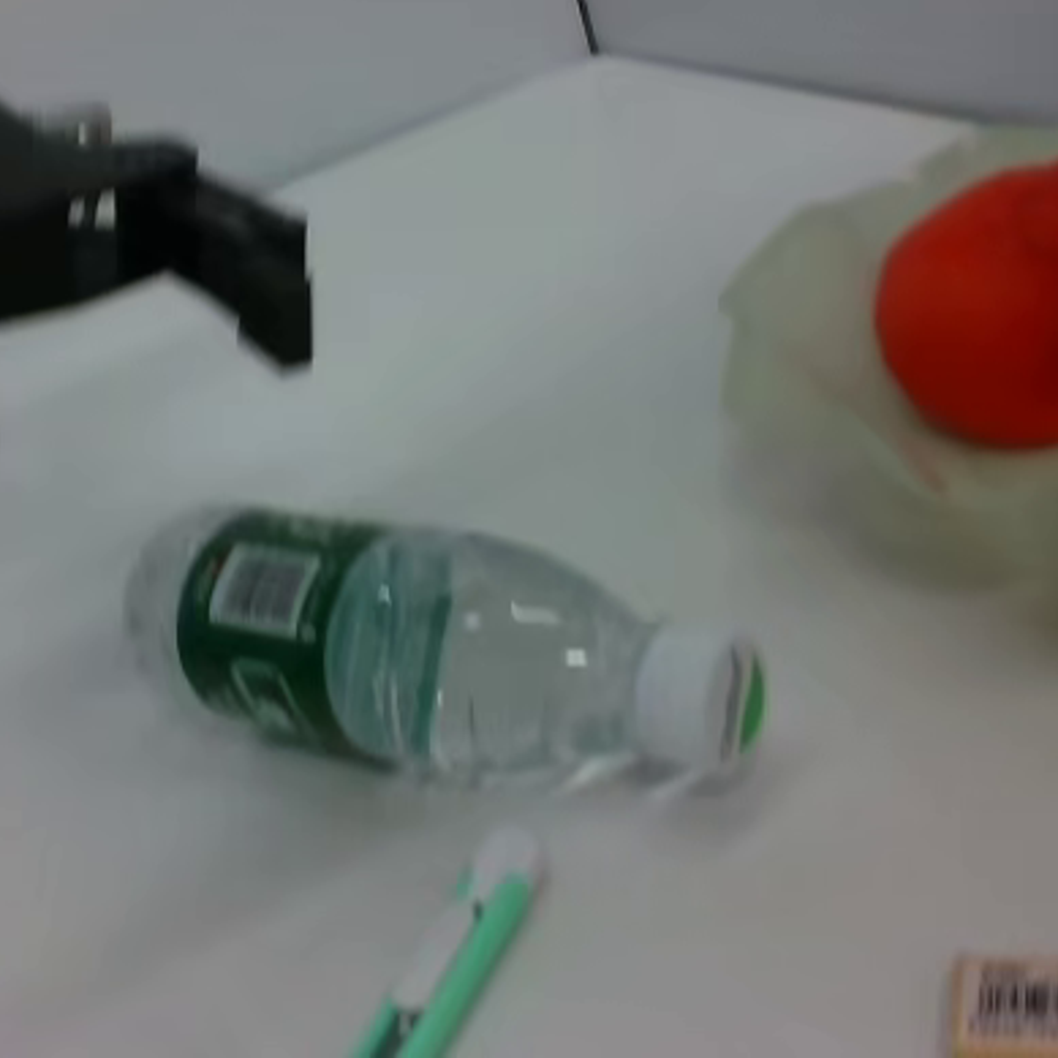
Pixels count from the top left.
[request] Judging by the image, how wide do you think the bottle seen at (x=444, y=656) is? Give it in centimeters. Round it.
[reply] 6 centimeters.
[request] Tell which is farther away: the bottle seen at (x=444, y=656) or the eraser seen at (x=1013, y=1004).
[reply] The bottle.
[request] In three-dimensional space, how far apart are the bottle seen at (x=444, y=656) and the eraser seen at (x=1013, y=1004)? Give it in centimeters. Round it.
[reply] 14 centimeters.
